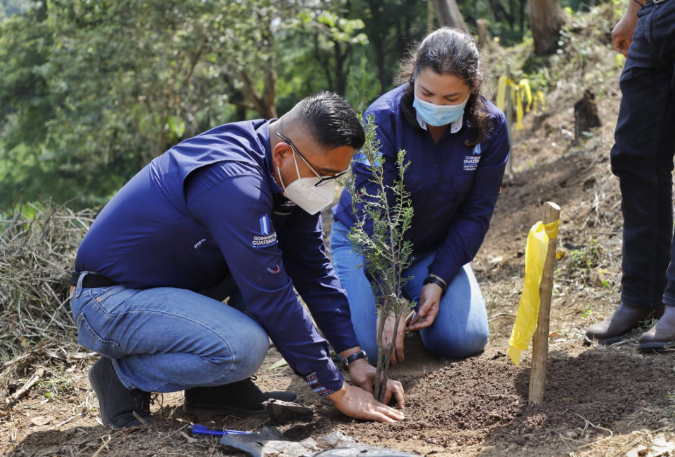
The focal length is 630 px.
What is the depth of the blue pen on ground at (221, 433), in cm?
239.8
